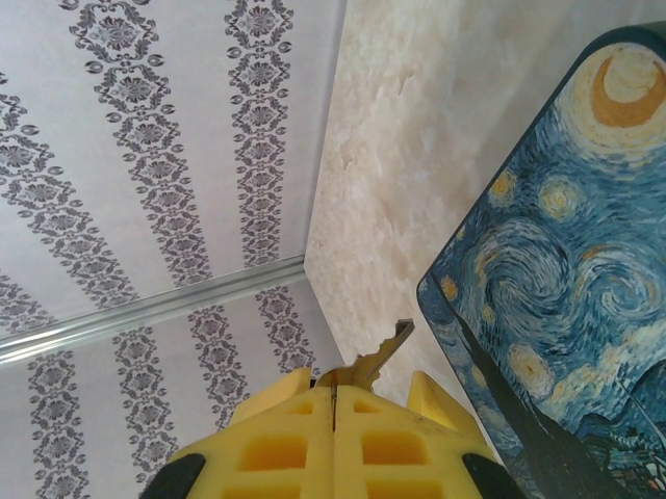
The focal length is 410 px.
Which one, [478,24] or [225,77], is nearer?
[478,24]

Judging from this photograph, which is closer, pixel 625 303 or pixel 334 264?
pixel 625 303

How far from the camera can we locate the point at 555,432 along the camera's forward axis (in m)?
0.167

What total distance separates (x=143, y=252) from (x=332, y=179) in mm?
332

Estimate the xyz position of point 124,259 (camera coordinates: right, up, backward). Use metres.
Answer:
(-0.328, -0.009, -0.639)

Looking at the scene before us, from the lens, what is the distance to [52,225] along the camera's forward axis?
0.522m

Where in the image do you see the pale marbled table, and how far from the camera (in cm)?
(395, 156), 37.0 cm

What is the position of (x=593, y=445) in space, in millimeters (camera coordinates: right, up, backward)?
(96, -71, -150)

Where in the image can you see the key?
(381, 351)

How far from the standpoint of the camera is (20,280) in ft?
1.917

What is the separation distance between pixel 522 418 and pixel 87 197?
530mm

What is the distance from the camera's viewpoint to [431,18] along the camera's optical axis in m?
0.278

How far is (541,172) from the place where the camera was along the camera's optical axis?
0.138 metres

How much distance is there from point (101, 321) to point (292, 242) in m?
0.374

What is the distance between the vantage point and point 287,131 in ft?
1.790

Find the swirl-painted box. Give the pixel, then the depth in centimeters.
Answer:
(562,313), 14.7 centimeters

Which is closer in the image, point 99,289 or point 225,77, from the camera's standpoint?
point 225,77

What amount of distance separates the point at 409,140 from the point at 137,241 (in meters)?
0.457

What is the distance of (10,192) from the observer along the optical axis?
0.458m

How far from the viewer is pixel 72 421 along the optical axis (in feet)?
2.174
